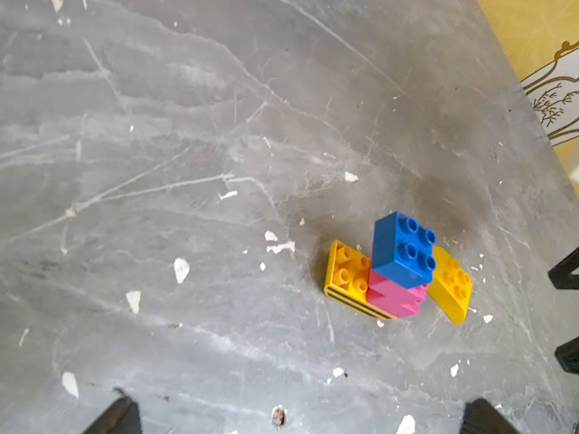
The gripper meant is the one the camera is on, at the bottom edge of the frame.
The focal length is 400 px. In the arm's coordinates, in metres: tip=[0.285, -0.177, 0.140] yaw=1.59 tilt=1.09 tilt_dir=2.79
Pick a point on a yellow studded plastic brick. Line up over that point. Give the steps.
Yellow studded plastic brick: pixel (452, 286)
Spot straight below the gripper: (138, 425)
Error right in the image ≈ 0.231 m
Error up in the image ≈ 0.096 m
Image right, in the arm's axes = (cos(yaw), sin(yaw)) = (cos(1.59), sin(1.59)) = (-0.019, 1.000)
Image up, in the arm's axes = (-sin(yaw), cos(yaw)) = (-1.000, -0.019)
Move = error right × image right + error up × image up = 0.231 × (-0.019, 1.000) + 0.096 × (-1.000, -0.019) = (-0.100, 0.229) m
Target = tip + move = (0.285, -0.177) + (-0.100, 0.229) = (0.185, 0.052) m
Distance to move = √((-0.100)² + 0.229²) = 0.250 m
Already lined up (within 0.02 m)? 0.250 ≥ 0.02, so no
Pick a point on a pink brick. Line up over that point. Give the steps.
Pink brick: pixel (401, 301)
Spot straight below the gripper: (138, 425)
Error right in the image ≈ 0.142 m
Error up in the image ≈ 0.066 m
Image right, in the arm's axes = (cos(yaw), sin(yaw)) = (cos(1.59), sin(1.59)) = (-0.019, 1.000)
Image up, in the arm's axes = (-sin(yaw), cos(yaw)) = (-1.000, -0.019)
Move = error right × image right + error up × image up = 0.142 × (-0.019, 1.000) + 0.066 × (-1.000, -0.019) = (-0.069, 0.141) m
Target = tip + move = (0.285, -0.177) + (-0.069, 0.141) = (0.216, -0.036) m
Distance to move = √((-0.069)² + 0.141²) = 0.157 m
Already lined up (within 0.02 m)? 0.157 ≥ 0.02, so no
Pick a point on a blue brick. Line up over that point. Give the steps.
Blue brick: pixel (405, 263)
Spot straight below the gripper: (138, 425)
Error right in the image ≈ 0.110 m
Error up in the image ≈ 0.074 m
Image right, in the arm's axes = (cos(yaw), sin(yaw)) = (cos(1.59), sin(1.59)) = (-0.019, 1.000)
Image up, in the arm's axes = (-sin(yaw), cos(yaw)) = (-1.000, -0.019)
Move = error right × image right + error up × image up = 0.110 × (-0.019, 1.000) + 0.074 × (-1.000, -0.019) = (-0.076, 0.109) m
Target = tip + move = (0.285, -0.177) + (-0.076, 0.109) = (0.209, -0.068) m
Distance to move = √((-0.076)² + 0.109²) = 0.133 m
Already lined up (within 0.02 m)? 0.133 ≥ 0.02, so no
